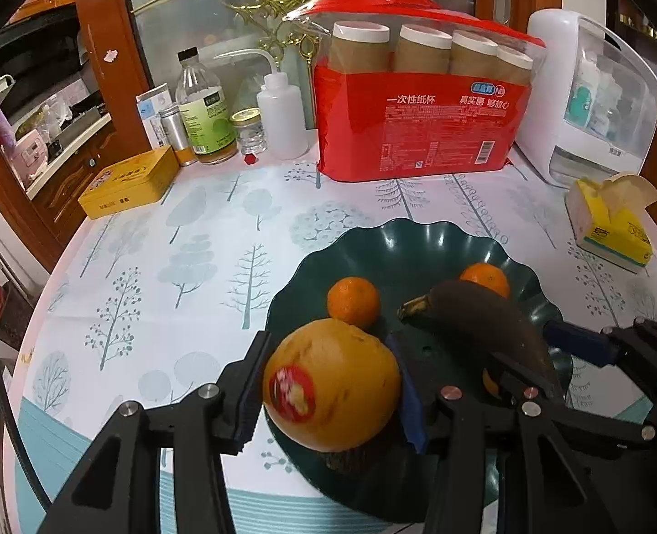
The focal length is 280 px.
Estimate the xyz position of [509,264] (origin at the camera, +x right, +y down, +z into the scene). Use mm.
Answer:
(163, -3, 215)

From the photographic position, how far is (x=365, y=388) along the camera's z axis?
8.3cm

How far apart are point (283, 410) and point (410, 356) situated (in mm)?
49

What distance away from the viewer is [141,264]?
0.929 feet

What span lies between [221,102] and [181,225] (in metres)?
0.20

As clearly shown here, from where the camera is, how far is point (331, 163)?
1.062 ft

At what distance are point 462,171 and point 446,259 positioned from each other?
183mm

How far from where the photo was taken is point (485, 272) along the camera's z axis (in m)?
0.19

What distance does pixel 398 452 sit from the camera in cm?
15.0

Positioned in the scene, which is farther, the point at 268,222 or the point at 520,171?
the point at 520,171

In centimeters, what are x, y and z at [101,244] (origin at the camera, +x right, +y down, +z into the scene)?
(-34.0, -3.4, 31.8)

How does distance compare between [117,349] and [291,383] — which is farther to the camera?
[117,349]

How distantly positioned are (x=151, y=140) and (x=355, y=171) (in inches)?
15.23

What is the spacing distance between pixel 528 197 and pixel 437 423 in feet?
1.22

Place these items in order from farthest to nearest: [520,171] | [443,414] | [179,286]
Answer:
[520,171]
[179,286]
[443,414]

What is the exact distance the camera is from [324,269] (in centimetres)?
23.1

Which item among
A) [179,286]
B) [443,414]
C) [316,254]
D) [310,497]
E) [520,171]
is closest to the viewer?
[443,414]

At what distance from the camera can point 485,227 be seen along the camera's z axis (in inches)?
10.95

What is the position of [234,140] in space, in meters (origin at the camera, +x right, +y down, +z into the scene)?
(-0.153, -0.205, 0.405)

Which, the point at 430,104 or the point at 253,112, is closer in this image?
the point at 430,104

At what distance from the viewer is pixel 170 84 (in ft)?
1.24

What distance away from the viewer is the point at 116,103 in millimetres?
375

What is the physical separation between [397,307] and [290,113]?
292mm
